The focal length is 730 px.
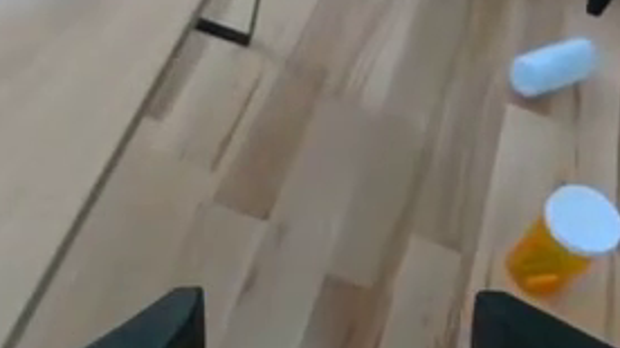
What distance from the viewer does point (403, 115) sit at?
53.5 centimetres

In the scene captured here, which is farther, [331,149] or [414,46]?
[414,46]

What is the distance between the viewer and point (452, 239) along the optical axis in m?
0.482

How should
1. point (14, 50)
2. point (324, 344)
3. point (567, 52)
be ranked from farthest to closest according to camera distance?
point (567, 52) > point (324, 344) > point (14, 50)

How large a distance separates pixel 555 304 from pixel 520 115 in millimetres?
156

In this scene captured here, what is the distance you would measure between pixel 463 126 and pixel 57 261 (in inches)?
13.76

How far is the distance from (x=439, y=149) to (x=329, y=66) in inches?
4.06

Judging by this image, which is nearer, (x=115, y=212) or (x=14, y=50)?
(x=14, y=50)

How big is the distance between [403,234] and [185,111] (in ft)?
0.556

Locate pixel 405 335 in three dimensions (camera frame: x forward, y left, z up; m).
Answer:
(0.437, -0.057, -0.097)

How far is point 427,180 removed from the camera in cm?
50.7

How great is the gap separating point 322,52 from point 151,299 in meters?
0.237

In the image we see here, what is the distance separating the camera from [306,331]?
42.6 cm

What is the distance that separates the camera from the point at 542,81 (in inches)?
22.06

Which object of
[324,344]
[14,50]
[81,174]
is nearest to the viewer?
[81,174]

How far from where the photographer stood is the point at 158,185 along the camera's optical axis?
0.463 meters

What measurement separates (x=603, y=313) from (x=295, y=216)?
20.9 centimetres

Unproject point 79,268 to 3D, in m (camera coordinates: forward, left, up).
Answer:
(0.420, 0.135, -0.055)

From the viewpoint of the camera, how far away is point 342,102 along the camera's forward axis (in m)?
0.532

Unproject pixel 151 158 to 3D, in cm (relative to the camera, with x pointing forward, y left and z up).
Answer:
(47.2, 10.3, 1.0)

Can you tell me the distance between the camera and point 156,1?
0.345m

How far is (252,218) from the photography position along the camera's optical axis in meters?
0.462

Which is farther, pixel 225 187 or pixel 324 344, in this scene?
pixel 225 187
